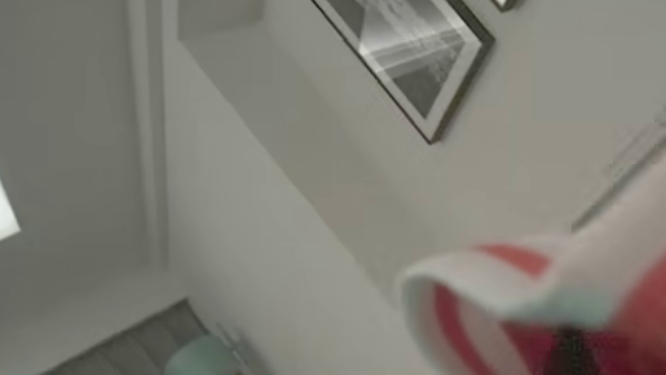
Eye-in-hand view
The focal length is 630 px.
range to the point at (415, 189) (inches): 81.2
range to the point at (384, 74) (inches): 76.9
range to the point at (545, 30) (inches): 56.4
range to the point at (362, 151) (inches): 85.5
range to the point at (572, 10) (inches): 53.3
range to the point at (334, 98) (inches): 85.9
